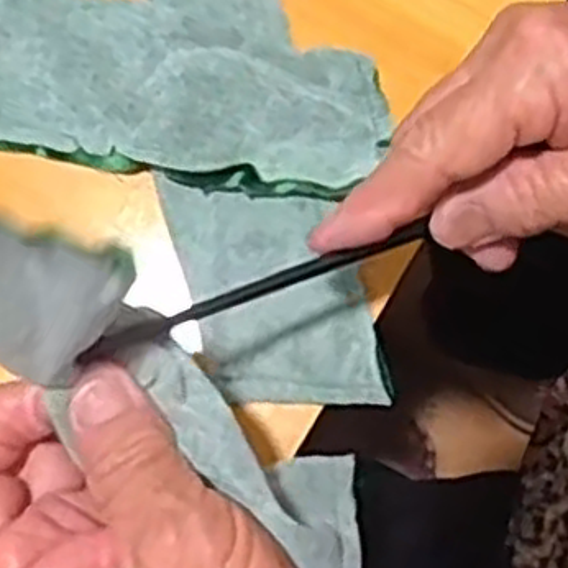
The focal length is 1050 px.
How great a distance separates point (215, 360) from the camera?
0.39 metres

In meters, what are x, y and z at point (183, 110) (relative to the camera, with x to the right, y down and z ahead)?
(-0.037, -0.064, 0.383)

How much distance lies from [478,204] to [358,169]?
8.5cm

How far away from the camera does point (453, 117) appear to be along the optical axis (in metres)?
0.29

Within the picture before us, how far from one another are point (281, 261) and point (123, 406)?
4.39 inches

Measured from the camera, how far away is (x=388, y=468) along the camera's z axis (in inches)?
30.94

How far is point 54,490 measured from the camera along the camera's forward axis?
0.30 metres

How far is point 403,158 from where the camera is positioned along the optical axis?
0.30 m

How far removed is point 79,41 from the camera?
0.39 meters

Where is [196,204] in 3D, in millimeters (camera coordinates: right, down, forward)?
(-33, -30, 395)

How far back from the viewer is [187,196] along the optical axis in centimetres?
39.6

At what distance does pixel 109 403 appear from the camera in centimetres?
29.6

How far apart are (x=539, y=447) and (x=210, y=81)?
23.1 centimetres

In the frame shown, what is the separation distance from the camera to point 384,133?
0.40m

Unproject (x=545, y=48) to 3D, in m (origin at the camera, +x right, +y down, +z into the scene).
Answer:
(0.073, -0.065, 0.286)
